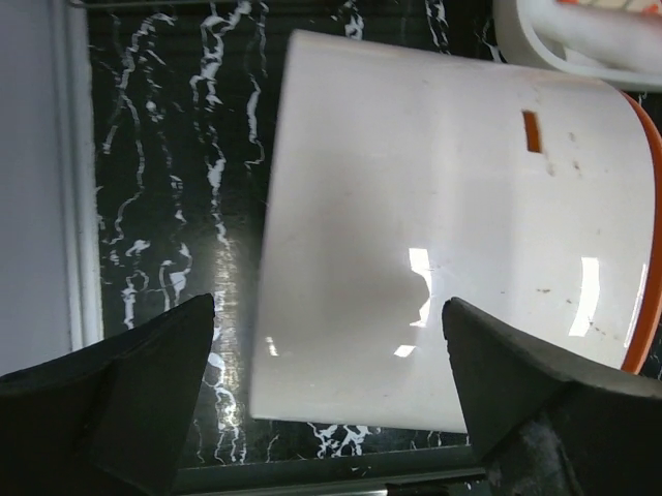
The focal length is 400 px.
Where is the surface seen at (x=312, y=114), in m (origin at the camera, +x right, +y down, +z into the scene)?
(-0.008, -0.054, 0.156)

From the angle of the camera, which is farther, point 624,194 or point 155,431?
point 624,194

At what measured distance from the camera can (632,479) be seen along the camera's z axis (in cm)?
5.9

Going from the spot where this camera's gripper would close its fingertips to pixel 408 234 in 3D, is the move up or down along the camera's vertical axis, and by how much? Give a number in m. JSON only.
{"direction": "up", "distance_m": 0.026}

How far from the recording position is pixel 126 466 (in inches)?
3.36

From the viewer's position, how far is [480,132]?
0.168 meters

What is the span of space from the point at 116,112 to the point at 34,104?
0.202 feet

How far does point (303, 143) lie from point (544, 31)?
346 millimetres

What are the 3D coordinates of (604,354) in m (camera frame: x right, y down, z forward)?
(0.124, 0.047, 0.182)

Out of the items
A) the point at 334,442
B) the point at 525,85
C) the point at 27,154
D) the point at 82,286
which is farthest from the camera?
the point at 334,442

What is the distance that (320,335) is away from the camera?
0.530 ft

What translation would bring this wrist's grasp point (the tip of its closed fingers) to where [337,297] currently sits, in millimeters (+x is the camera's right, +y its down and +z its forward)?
(4, -2, 9)

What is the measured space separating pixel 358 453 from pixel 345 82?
1.298ft

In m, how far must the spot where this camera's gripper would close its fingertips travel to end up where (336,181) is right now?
0.048

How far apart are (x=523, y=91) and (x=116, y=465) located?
0.669ft

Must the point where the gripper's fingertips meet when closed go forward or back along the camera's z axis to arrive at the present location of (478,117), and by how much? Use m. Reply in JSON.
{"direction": "forward", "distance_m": 0.021}

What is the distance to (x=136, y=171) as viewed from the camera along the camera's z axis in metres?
0.375

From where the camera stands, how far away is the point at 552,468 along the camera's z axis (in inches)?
2.96

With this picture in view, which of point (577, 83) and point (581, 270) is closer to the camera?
point (581, 270)

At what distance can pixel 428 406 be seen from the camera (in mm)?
181

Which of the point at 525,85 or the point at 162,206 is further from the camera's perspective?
the point at 162,206

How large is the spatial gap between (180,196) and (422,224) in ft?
0.952

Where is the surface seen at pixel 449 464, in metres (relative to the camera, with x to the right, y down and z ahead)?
(0.133, 0.243, 0.456)

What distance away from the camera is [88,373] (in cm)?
7.5

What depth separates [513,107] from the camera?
0.176m

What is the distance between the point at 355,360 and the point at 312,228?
0.189ft

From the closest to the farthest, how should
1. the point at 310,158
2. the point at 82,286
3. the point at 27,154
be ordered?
the point at 310,158, the point at 27,154, the point at 82,286
